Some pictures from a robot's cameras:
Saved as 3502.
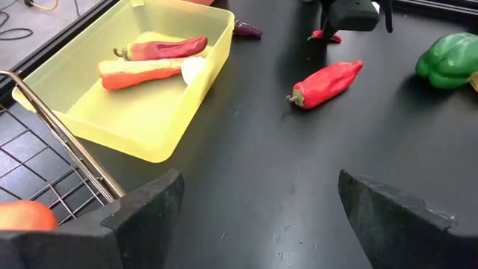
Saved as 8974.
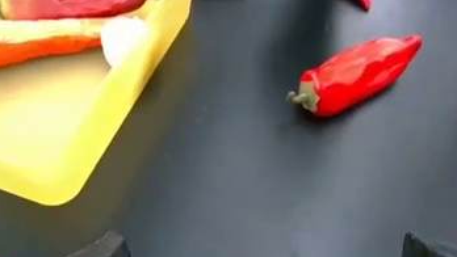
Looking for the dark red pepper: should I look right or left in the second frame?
right
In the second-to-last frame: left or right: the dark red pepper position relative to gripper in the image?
right
